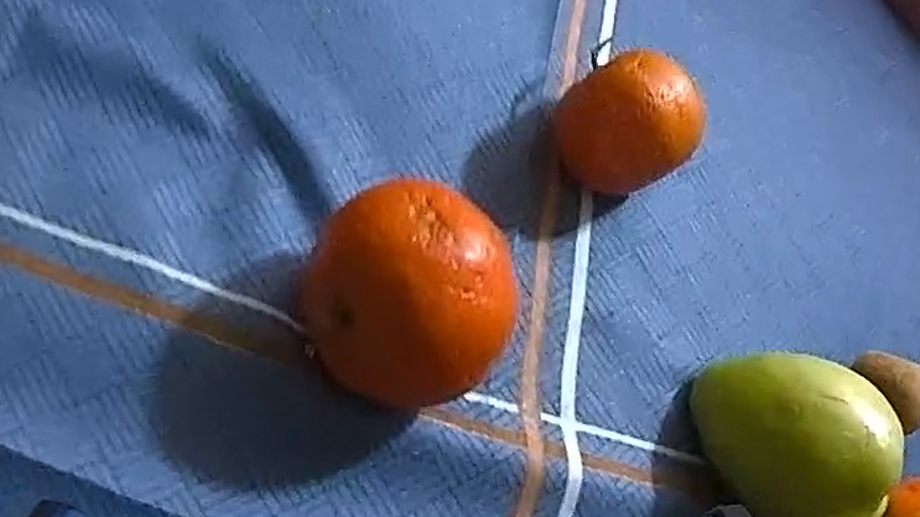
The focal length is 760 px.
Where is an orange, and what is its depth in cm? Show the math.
Location: (410, 282)
Opposite edges: (369, 399), (452, 190)
Size in pixels = √((452 - 369)² + (399 - 190)²) = 225 px
True size ≈ 3.9 cm
Depth = focal length × true size / size in pixels = 760 × 3.9 / 225 = 13.2 cm
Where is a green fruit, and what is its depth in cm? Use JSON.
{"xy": [802, 438], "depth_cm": 14.2}
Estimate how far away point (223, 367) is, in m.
0.139
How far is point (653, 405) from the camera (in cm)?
16.7
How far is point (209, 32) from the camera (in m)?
0.159
